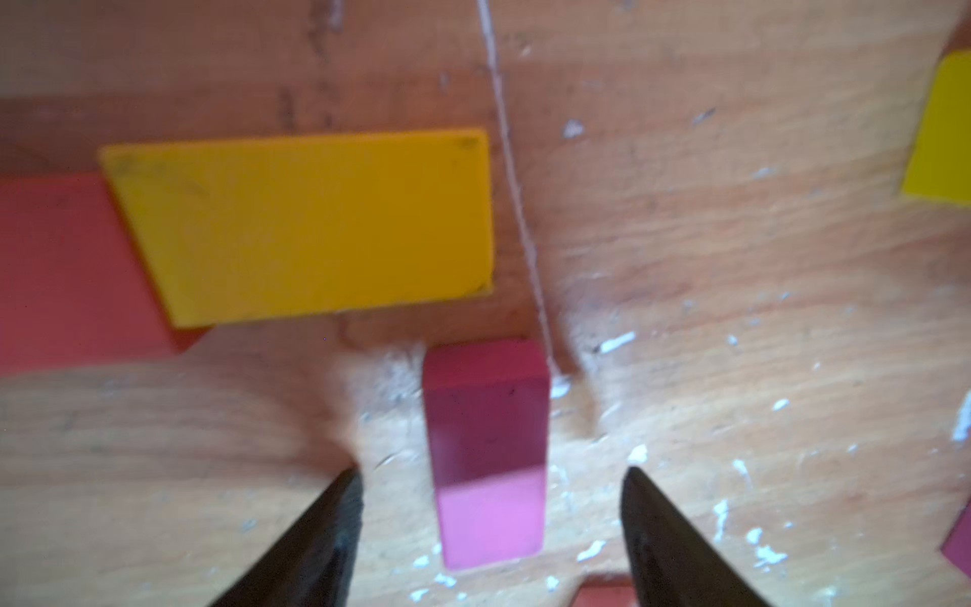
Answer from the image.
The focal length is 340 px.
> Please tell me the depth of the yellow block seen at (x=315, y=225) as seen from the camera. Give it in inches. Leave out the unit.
2.3
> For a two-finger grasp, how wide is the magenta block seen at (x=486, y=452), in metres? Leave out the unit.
0.027
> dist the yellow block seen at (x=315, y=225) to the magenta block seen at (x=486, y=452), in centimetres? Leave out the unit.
5.7
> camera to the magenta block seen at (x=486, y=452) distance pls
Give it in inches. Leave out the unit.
3.1
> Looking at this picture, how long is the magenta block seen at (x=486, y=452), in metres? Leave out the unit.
0.059
